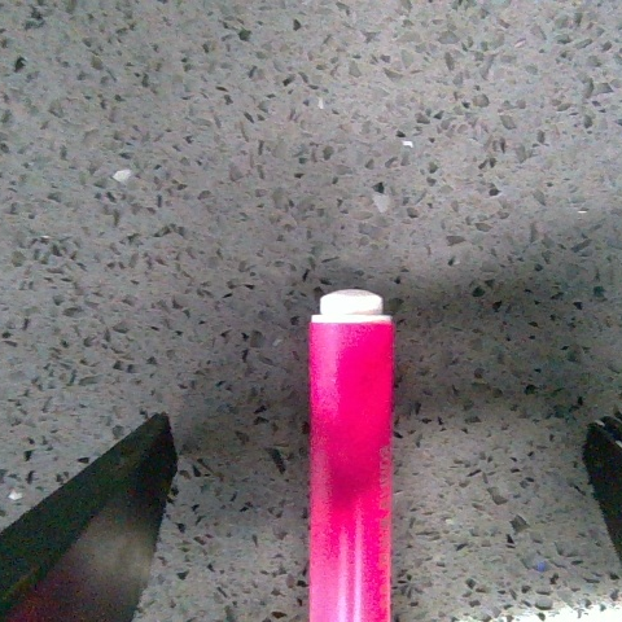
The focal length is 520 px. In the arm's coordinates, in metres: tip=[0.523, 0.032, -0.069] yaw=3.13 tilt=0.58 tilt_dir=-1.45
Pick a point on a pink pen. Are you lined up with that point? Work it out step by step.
Pink pen: pixel (351, 336)
Going straight down, the gripper lands at: (368, 432)
Offset right in the picture ≈ -0.003 m
Offset up in the picture ≈ 0.018 m
Picture right, in the arm's axes = (cos(yaw), sin(yaw)) = (cos(3.13), sin(3.13)) = (-1.000, 0.012)
Picture up, in the arm's axes = (-sin(yaw), cos(yaw)) = (-0.012, -1.000)
Move = offset right * picture right + offset up * picture up = -0.003 * (-1.000, 0.012) + 0.018 * (-0.012, -1.000) = (0.003, -0.018) m
Goal = tip + move = (0.523, 0.032) + (0.003, -0.018) = (0.526, 0.014) m
Length of the move = sqrt(0.003^2 + (-0.018)^2) = 0.018 m
Lined up (within 0.02 m)? 0.018 < 0.02, so yes
